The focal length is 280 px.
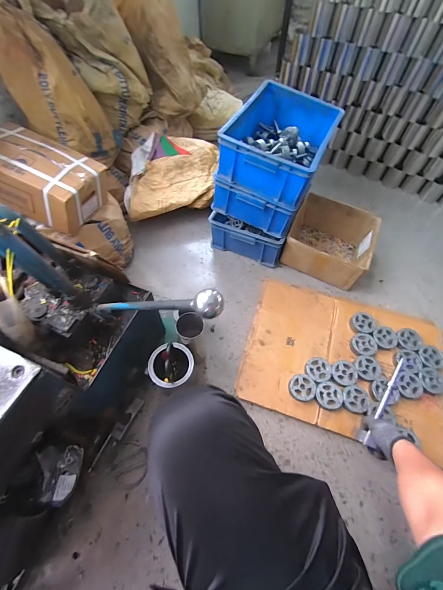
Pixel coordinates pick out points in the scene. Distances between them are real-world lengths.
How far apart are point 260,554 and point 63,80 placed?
1.305 meters

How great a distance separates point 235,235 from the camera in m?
1.067

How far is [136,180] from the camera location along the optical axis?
1209 millimetres

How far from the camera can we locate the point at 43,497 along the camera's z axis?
63.8 centimetres

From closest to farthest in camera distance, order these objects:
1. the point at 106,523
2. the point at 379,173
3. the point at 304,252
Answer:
the point at 106,523
the point at 304,252
the point at 379,173

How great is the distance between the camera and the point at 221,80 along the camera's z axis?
1.775 m

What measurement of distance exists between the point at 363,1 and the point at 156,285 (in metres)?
1.289

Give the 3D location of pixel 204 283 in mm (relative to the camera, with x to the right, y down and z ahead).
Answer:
(-66, -44, 1097)

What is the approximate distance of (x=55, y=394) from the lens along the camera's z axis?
52.1 cm

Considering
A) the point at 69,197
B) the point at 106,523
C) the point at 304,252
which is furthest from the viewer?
the point at 304,252

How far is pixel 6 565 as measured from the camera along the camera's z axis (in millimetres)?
614

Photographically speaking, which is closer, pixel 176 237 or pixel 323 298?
pixel 323 298

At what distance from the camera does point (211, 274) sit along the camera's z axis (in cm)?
112.0

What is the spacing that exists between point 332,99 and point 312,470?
1507 millimetres

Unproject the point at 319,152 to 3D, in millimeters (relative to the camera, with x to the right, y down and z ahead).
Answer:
(292, -428, 832)

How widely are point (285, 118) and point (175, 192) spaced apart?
0.509 m

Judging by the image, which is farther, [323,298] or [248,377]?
[323,298]

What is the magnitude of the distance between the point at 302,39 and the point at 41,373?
1535mm

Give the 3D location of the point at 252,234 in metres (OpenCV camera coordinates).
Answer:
(0.119, -0.233, 1.066)

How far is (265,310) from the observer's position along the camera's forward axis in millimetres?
1003

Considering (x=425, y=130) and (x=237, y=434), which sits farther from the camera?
(x=425, y=130)

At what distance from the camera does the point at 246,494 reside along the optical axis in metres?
0.346

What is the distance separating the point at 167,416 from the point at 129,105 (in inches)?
51.08
